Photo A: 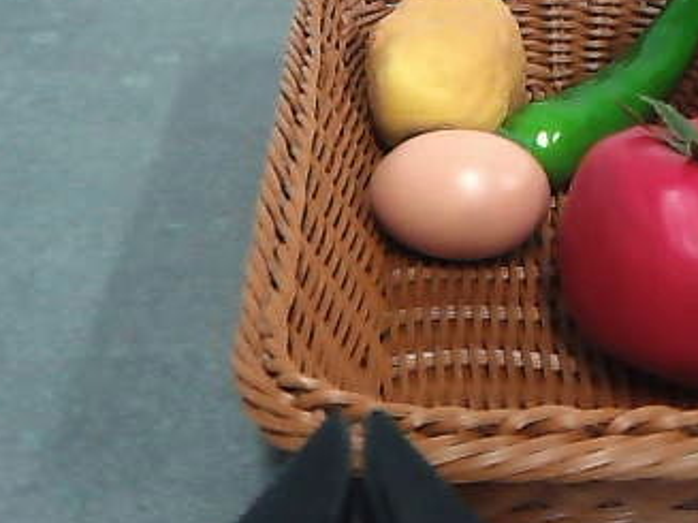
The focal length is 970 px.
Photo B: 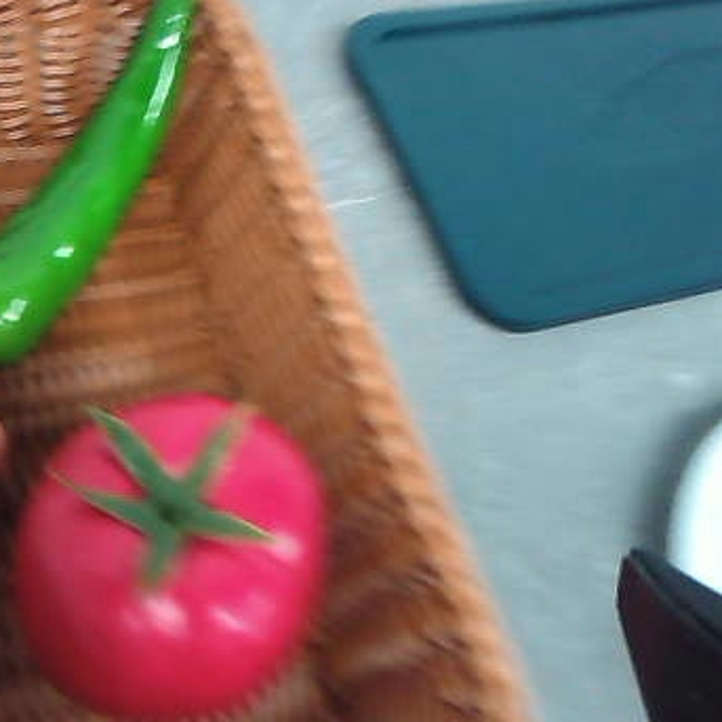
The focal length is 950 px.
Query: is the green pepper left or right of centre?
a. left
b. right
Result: a. left
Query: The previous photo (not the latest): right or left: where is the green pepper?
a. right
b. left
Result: a. right
